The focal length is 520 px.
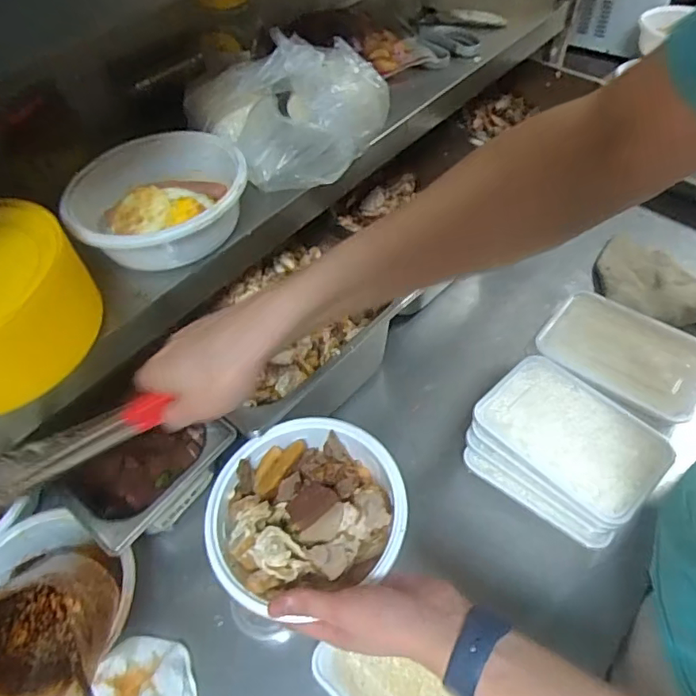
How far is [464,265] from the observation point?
1.111 feet

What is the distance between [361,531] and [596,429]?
0.837ft

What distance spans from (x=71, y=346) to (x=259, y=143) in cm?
26.0

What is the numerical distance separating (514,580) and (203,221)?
1.559 ft

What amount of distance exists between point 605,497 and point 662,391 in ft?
0.467

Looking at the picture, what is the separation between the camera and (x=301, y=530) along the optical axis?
432mm

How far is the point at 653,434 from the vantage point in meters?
0.503

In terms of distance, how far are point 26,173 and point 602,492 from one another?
636mm

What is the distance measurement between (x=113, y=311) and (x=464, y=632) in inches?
15.03

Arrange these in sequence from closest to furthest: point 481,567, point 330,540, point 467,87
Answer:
point 330,540 < point 481,567 < point 467,87

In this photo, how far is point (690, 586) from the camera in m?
0.372

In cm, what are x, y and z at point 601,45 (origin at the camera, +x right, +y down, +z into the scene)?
(60.5, -72.2, 124.6)

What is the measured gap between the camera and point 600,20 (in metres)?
1.195

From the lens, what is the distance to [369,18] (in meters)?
0.783

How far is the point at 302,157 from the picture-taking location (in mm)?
516

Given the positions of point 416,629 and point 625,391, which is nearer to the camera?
point 416,629

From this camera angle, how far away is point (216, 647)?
508mm

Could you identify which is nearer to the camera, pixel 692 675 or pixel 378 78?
pixel 692 675

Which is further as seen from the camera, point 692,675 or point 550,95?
point 550,95

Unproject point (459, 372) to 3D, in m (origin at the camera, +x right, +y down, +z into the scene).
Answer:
(0.150, 0.034, 0.701)

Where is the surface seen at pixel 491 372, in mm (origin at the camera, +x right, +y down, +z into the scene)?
(193, 34, 703)

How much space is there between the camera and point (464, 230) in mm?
322

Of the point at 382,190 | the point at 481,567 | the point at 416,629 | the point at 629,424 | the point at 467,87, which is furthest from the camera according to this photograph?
the point at 382,190
